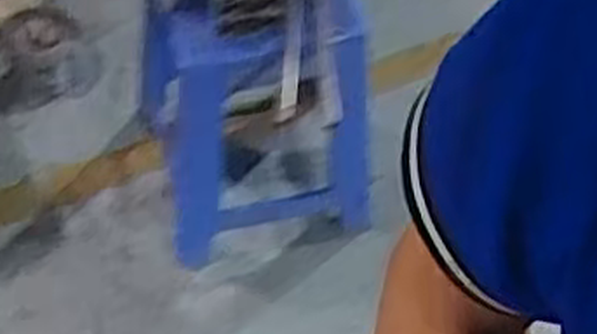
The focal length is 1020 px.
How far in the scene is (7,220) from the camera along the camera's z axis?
1750 mm

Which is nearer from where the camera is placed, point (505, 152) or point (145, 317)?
point (505, 152)

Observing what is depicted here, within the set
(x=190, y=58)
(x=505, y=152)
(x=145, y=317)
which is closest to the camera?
(x=505, y=152)

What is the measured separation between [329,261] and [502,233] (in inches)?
52.08

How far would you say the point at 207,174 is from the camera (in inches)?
69.77

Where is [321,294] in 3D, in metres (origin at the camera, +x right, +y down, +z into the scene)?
(0.037, 0.214, 1.698)

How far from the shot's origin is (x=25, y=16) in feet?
6.406

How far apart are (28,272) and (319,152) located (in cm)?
55.6

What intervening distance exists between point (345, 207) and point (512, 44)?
4.305 feet

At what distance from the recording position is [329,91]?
4.716 ft

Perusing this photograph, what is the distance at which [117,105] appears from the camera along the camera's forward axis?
1.953 m

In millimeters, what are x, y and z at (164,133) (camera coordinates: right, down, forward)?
(-247, -63, 1863)

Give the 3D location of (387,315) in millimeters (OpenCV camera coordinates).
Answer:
(42, 71, 485)

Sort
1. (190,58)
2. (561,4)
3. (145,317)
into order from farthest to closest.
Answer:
1. (145,317)
2. (190,58)
3. (561,4)

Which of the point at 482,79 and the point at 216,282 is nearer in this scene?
the point at 482,79

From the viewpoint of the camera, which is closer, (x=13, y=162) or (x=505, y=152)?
(x=505, y=152)

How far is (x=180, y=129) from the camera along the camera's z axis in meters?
1.709

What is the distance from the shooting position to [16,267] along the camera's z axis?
5.681 feet

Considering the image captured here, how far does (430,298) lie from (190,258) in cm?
125.8

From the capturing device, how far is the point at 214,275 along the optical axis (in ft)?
5.549

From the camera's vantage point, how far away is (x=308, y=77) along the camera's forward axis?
57.03 inches

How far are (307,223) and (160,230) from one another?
0.843 ft

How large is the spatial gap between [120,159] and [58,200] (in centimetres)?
13.5
